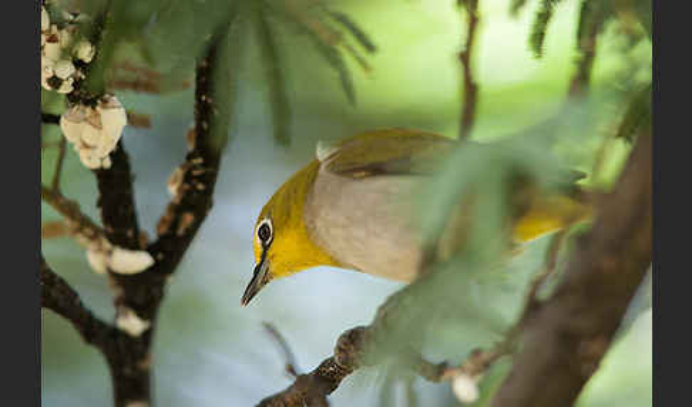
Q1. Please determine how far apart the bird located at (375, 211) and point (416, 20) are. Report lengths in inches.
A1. 2.4 inches.

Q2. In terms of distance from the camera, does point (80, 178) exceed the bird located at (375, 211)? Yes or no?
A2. Yes.

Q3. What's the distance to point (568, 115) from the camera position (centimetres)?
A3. 24.0 centimetres.

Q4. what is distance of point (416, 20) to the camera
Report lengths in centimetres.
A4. 34.6 centimetres.

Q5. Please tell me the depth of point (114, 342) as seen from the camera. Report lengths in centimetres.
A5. 36.8 centimetres.

